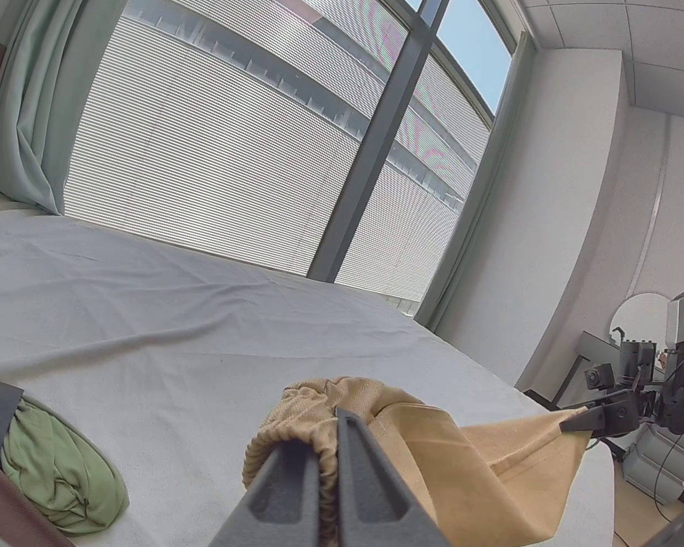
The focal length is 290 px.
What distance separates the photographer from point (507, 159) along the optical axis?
1.99m

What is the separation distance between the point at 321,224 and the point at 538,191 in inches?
62.93

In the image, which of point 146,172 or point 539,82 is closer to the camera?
point 146,172

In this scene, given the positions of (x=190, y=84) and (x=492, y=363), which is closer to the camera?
(x=190, y=84)

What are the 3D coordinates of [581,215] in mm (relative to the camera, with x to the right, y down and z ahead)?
(1624, -374, 1591)

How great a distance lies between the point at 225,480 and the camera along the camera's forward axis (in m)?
0.28

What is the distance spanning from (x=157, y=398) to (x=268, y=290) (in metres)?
0.68

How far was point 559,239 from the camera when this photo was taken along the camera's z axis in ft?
5.51

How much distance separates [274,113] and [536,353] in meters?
2.18

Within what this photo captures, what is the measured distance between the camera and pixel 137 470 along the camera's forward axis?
227 millimetres

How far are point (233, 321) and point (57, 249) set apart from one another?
19.54 inches

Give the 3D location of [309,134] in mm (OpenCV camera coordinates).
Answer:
(-150, -674, 1286)

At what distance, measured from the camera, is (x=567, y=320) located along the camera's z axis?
202.7 centimetres

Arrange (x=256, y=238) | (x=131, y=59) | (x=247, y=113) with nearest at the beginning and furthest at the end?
(x=131, y=59) → (x=247, y=113) → (x=256, y=238)

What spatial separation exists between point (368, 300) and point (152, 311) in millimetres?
1138

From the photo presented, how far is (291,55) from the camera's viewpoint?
1.06m

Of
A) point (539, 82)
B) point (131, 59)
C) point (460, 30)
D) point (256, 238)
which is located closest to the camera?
point (131, 59)

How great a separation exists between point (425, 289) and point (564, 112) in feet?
5.89

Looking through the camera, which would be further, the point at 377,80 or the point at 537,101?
the point at 537,101

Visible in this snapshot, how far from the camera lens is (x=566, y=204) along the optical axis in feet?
5.47

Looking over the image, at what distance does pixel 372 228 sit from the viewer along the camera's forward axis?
5.356 feet

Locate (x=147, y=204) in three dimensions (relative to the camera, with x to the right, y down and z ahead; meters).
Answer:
(-0.753, -0.268, 0.944)

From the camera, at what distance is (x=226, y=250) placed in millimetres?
1241
